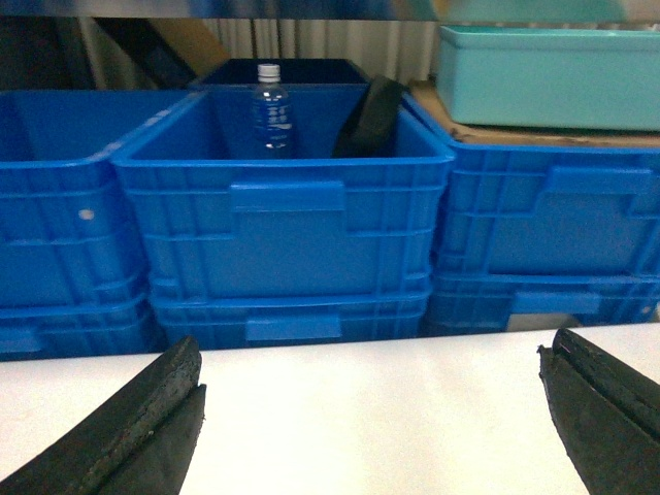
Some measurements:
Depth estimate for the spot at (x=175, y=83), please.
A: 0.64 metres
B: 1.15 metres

B: 1.15 metres

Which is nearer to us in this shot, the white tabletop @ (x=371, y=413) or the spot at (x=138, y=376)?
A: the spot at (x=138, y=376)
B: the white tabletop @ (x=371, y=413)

A: the spot at (x=138, y=376)

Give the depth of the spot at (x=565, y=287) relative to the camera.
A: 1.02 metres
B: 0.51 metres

B: 0.51 metres

